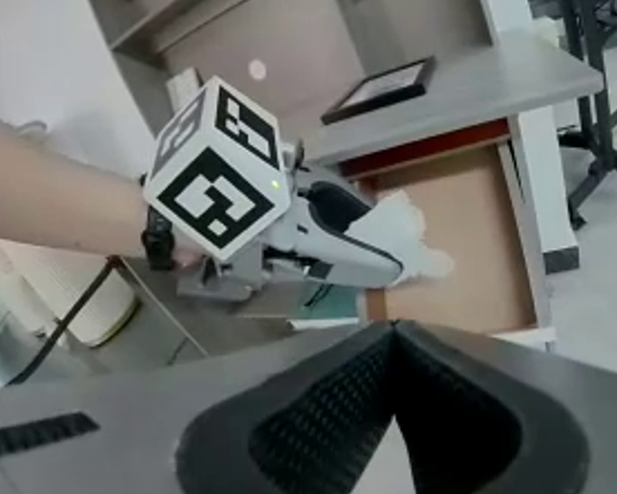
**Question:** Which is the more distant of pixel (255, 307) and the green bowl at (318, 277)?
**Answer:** Not visible

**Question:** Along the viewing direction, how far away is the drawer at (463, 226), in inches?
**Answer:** 14.6 inches

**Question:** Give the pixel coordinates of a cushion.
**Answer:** Not in view

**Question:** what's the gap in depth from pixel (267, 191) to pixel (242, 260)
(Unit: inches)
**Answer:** 1.7 inches

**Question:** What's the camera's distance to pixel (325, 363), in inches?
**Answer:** 3.6 inches

